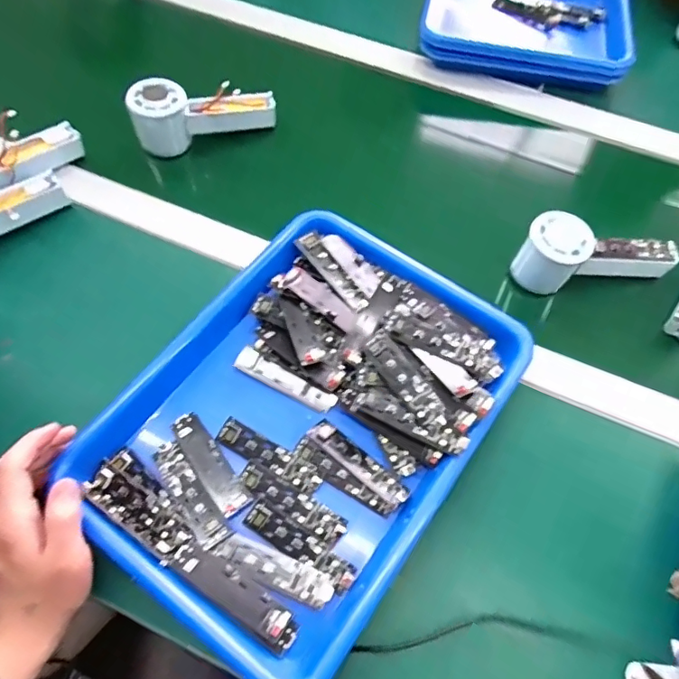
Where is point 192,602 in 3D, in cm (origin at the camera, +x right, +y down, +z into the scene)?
(-10.2, 18.3, 35.5)

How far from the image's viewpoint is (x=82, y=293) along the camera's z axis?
0.571 m

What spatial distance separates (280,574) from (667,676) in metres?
0.286

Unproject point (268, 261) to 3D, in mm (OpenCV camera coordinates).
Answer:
(-64, -71, 471)

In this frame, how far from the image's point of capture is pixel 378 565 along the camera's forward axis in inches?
14.12

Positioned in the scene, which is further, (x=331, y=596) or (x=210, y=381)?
(x=210, y=381)

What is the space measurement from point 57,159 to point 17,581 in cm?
41.9

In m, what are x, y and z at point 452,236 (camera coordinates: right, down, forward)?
(0.261, -0.237, 1.171)

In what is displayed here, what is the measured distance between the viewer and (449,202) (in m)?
1.136

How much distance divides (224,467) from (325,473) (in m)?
0.080

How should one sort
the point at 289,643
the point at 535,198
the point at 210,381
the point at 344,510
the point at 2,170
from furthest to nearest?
1. the point at 535,198
2. the point at 2,170
3. the point at 210,381
4. the point at 344,510
5. the point at 289,643

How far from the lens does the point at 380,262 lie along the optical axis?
1.575 feet

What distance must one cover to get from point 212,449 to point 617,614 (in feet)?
1.128

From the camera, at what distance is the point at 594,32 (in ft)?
2.204

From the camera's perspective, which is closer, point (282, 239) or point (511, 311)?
point (282, 239)

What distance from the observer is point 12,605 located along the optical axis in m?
0.344

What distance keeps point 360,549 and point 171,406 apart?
0.650ft

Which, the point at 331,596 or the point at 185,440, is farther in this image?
the point at 185,440

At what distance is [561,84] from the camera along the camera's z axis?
0.645 meters

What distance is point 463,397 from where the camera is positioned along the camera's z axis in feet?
1.317

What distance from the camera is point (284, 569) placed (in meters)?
0.372

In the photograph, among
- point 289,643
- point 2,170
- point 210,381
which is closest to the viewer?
point 289,643

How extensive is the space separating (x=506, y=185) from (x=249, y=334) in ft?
2.885
